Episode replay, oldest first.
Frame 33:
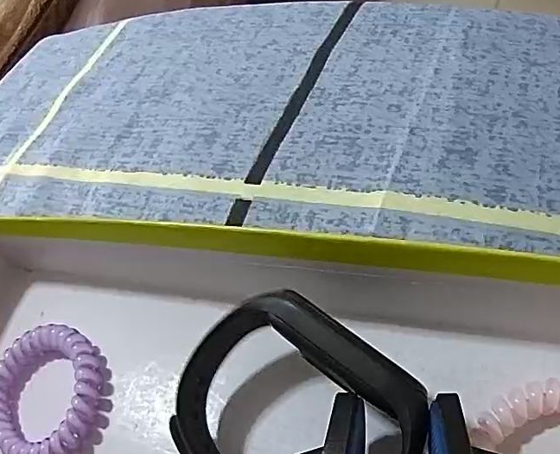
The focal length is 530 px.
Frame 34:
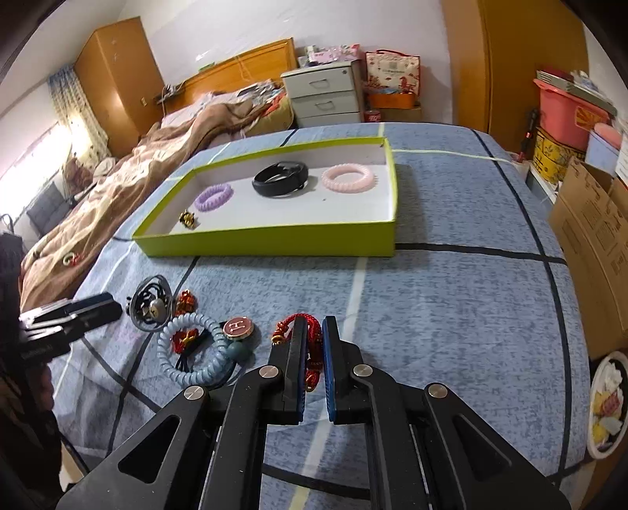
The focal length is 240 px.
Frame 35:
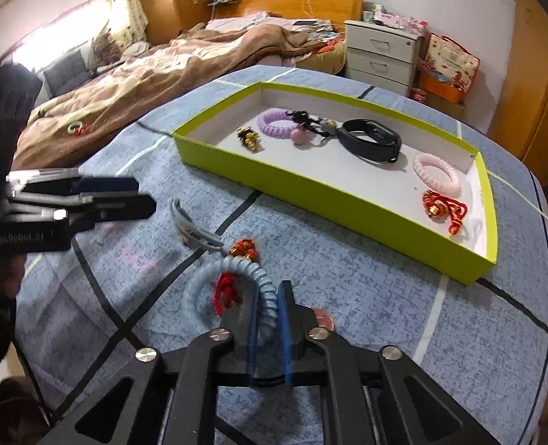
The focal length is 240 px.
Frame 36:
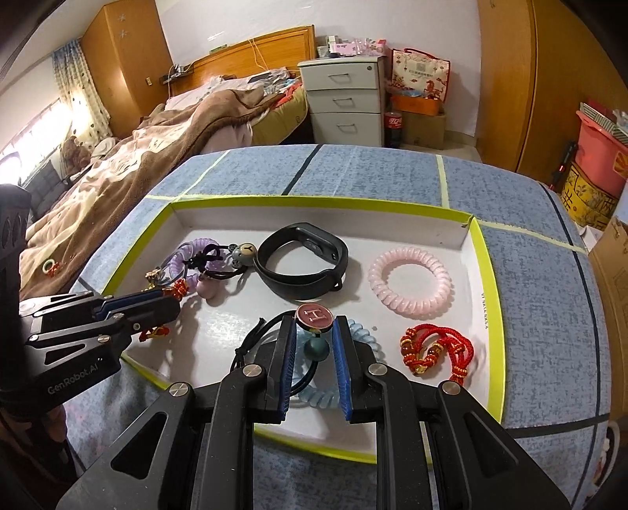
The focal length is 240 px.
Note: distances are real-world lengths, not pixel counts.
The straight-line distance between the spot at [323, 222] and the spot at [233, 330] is 10.2 cm.
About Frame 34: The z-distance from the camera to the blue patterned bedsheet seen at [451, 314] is 12.7 cm.
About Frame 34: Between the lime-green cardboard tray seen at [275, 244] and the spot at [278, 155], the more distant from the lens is the spot at [278, 155].
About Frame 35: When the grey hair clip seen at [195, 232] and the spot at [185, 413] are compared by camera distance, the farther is the grey hair clip seen at [195, 232].
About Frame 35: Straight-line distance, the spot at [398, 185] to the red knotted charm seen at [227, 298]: 16.1 cm.
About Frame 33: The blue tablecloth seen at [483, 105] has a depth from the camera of 18.3 cm.
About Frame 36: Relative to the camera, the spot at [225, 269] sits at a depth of 17.0 cm.
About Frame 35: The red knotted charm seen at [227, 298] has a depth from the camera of 12.3 cm.
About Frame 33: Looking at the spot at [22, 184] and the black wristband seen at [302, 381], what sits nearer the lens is the black wristband seen at [302, 381].
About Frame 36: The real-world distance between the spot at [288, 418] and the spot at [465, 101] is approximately 176.6 cm.
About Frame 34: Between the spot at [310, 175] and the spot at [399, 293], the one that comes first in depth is the spot at [399, 293].
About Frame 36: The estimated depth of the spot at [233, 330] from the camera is 14.8 cm.
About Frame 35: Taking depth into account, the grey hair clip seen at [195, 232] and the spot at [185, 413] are 11.8 cm apart.
